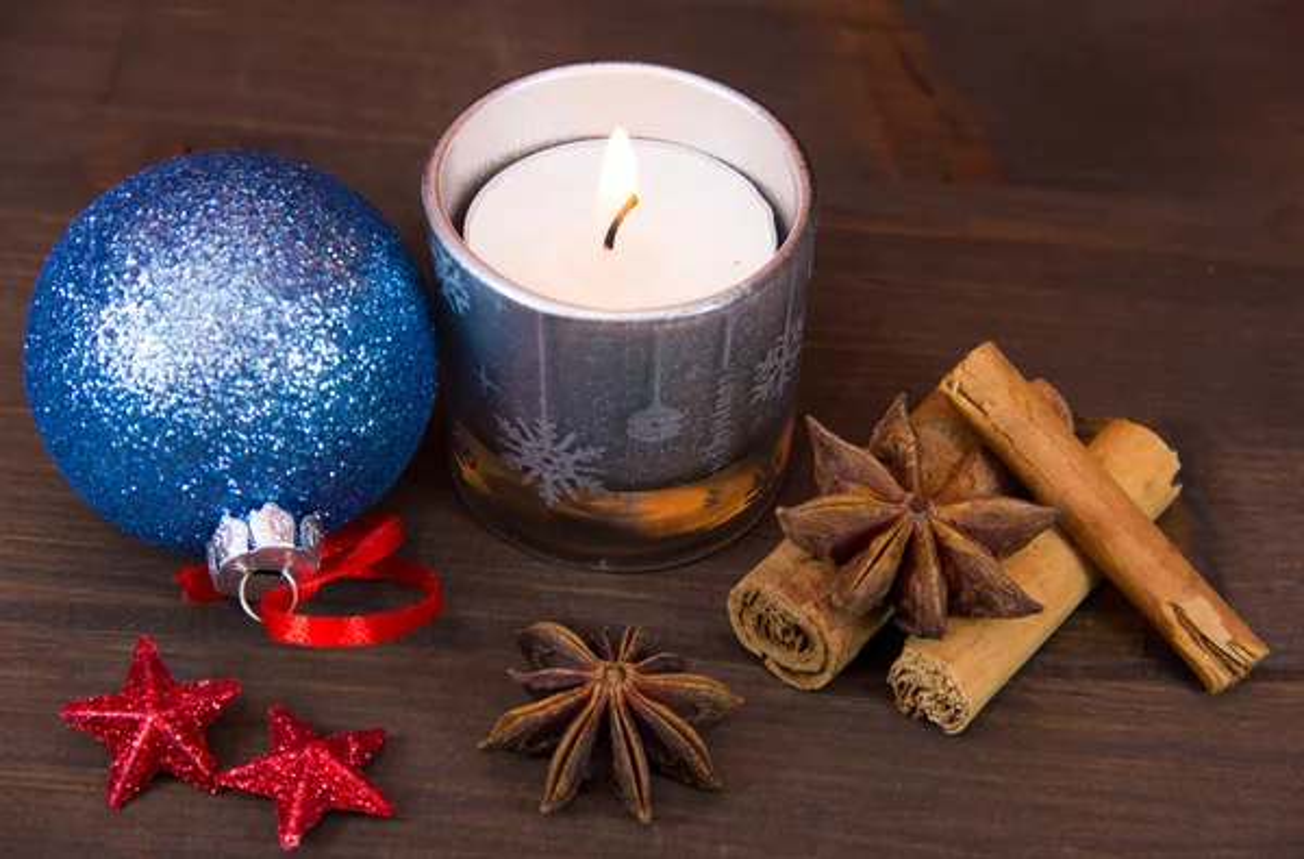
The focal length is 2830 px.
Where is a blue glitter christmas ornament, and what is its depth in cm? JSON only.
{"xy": [229, 346], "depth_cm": 39.8}
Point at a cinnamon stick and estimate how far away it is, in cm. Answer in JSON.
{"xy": [1102, 518], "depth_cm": 42.2}
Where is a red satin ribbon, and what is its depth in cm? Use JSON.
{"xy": [340, 564], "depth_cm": 43.1}
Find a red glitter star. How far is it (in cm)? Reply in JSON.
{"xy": [153, 725], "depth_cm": 40.1}
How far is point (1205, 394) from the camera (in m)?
0.470
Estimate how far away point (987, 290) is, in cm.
48.9
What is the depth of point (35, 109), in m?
0.515
